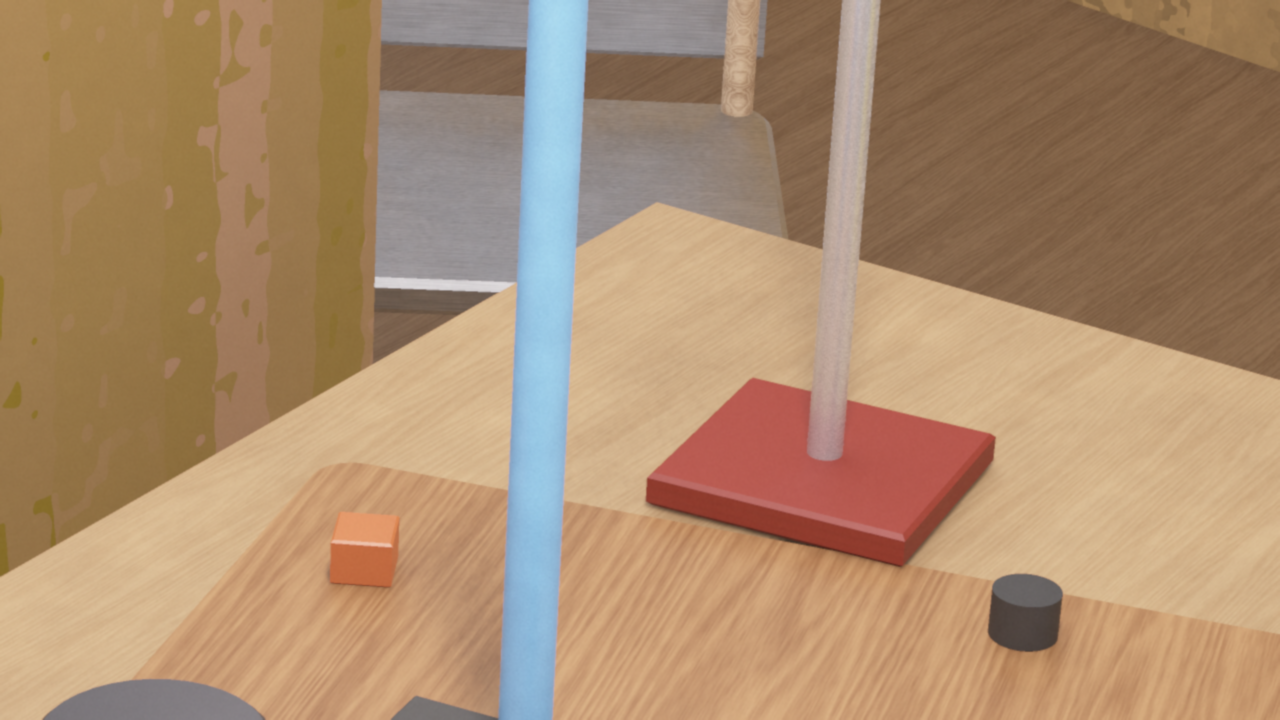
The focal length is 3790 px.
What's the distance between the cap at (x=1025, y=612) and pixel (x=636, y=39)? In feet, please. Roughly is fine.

About 6ft

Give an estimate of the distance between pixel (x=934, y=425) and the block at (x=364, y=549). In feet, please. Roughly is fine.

About 1ft

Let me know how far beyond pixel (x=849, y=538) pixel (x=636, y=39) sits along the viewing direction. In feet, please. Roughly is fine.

About 6ft

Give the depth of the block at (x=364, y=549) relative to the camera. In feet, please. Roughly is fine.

About 5ft

